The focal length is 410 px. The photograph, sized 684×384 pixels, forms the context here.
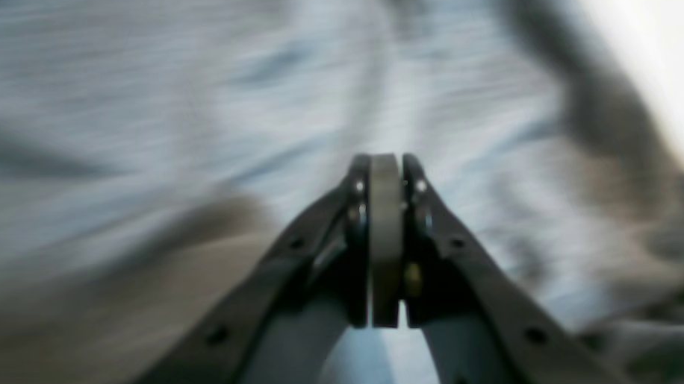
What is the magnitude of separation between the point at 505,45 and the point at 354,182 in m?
0.167

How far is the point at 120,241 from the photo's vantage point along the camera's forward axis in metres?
0.169

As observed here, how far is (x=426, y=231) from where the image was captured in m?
0.088

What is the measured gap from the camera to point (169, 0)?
0.178m

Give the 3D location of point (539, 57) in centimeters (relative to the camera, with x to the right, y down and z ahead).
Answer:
(11.4, -7.8, 22.6)

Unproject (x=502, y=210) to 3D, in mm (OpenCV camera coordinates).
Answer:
(85, 10, 207)

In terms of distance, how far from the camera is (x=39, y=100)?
16.2 centimetres

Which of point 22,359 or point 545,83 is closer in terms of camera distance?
point 22,359

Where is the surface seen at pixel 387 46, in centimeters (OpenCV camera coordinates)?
(2.3, -7.2, 20.1)

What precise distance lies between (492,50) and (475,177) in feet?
0.240

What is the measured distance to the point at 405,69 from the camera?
0.666 ft

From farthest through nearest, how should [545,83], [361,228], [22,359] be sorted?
[545,83] → [22,359] → [361,228]

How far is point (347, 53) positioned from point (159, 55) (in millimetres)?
80

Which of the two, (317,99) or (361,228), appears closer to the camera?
(361,228)

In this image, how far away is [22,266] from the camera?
0.526ft

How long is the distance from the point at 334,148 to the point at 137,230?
0.088m

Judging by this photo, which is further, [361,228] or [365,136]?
[365,136]

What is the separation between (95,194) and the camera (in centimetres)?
16.8

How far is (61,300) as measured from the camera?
16.1 centimetres

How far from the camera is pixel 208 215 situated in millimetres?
177

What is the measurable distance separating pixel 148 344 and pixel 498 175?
0.179 metres

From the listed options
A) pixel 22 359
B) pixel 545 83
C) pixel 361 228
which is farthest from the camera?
pixel 545 83

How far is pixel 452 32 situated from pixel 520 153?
75 mm
